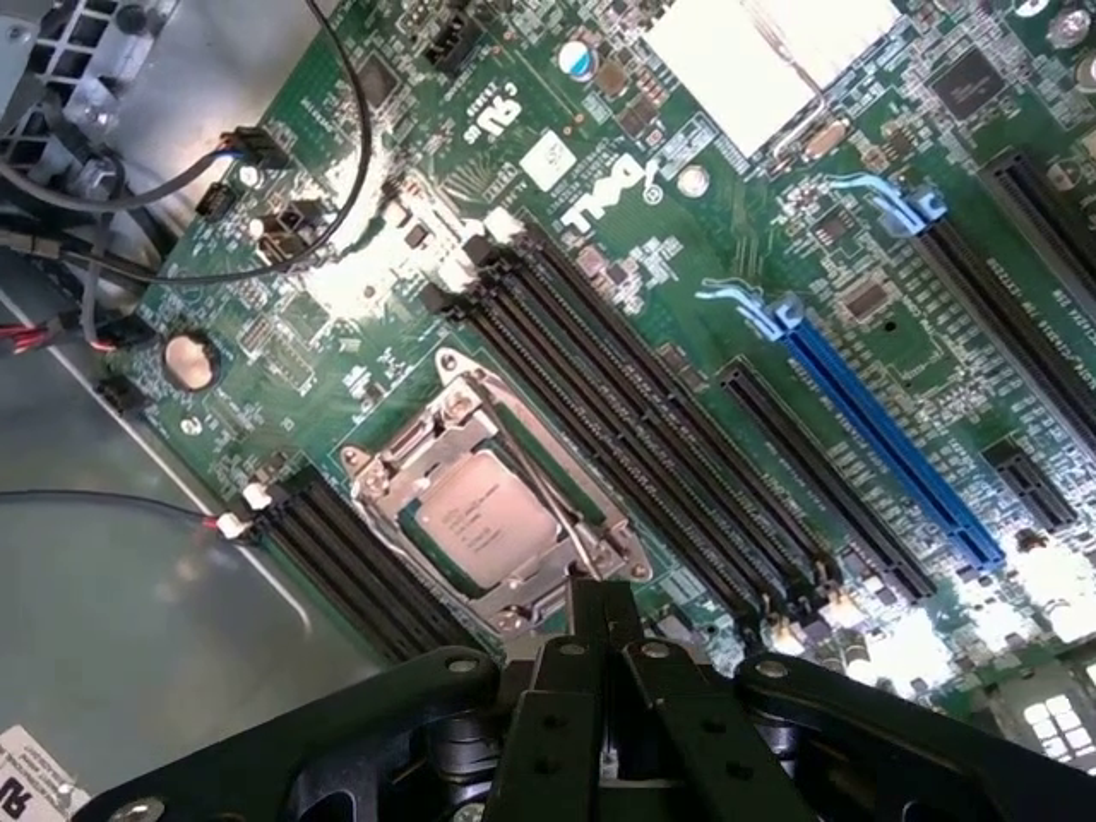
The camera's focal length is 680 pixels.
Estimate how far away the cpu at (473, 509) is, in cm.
23.6
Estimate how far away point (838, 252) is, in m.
0.18
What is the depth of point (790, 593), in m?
0.21
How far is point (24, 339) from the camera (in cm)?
22.1
